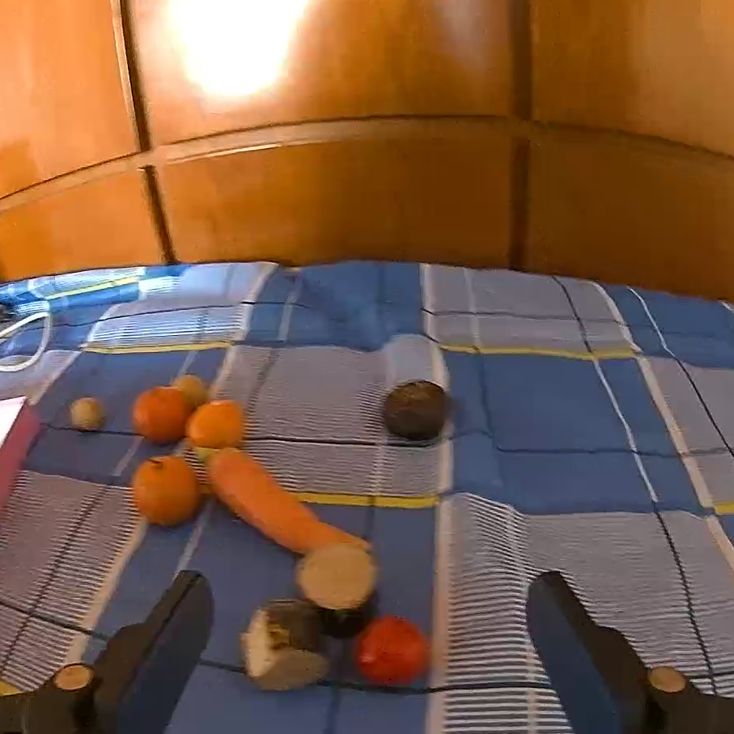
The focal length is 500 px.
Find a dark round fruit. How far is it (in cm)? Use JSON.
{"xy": [412, 405], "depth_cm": 30.5}
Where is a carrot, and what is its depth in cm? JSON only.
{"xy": [241, 482], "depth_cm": 25.8}
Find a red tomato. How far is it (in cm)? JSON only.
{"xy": [389, 647], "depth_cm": 18.3}
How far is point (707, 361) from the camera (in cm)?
35.5
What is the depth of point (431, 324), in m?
0.399
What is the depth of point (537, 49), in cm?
34.2
